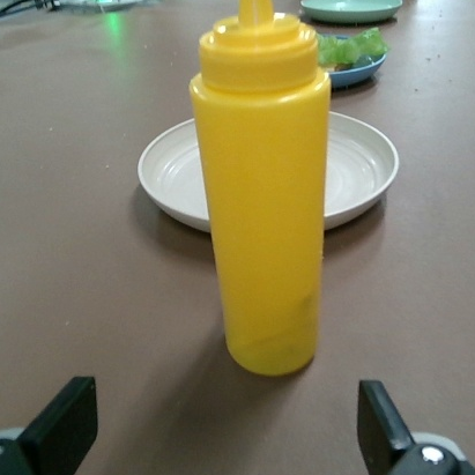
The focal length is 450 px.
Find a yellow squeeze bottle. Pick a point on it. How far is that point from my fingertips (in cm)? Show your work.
Where the fingertips would meet: pixel (231, 388), depth ≈ 16.4 cm
Yellow squeeze bottle: pixel (261, 86), depth ≈ 12.9 cm
Forward = object depth − fingertip depth = 12.9 − 16.4 = -3.5 cm
Right of the fingertips ≈ 1.1 cm
Down from the fingertips ≈ -10.0 cm
Total distance = √(forward² + right² + down²) = √((-3.5)² + 1.1² + (-10.0)²) = 10.7 cm
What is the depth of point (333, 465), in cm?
17.8
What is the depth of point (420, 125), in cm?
45.0
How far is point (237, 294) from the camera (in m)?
0.178
